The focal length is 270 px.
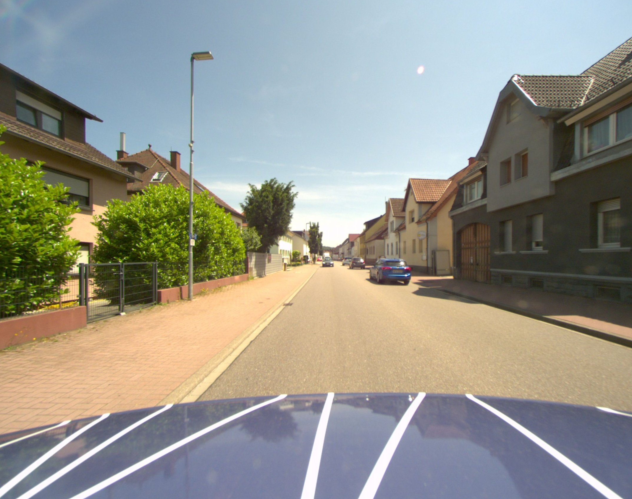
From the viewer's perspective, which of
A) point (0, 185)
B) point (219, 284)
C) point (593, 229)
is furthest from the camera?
point (219, 284)

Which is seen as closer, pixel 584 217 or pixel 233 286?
pixel 584 217

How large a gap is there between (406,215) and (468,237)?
12335mm

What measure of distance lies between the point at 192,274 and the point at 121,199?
721 cm

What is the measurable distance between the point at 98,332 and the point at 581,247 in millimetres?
13862

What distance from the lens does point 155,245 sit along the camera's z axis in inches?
335

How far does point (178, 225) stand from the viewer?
9.38m

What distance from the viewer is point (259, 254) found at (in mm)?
19053

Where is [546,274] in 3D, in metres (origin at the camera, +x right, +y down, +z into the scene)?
(8.98, 0.99, 9.92)

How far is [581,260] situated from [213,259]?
13.7 meters

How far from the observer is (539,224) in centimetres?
1066

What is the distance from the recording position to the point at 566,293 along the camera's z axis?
9.10 metres

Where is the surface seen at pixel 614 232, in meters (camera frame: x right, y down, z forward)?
(9.34, -0.54, 7.88)

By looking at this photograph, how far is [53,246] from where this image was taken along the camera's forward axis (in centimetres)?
554

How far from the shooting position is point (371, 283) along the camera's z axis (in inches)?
631

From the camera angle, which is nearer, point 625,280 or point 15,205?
point 15,205

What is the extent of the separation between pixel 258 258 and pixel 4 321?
1410cm

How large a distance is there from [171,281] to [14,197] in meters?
4.62

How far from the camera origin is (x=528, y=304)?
27.1 feet

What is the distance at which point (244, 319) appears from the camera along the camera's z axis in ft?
23.5

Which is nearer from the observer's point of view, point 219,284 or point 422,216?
point 219,284

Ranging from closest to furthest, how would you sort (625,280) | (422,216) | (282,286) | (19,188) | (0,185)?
(0,185) < (19,188) < (625,280) < (282,286) < (422,216)

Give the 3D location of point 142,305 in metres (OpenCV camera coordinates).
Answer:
(-5.18, 1.71, 8.38)
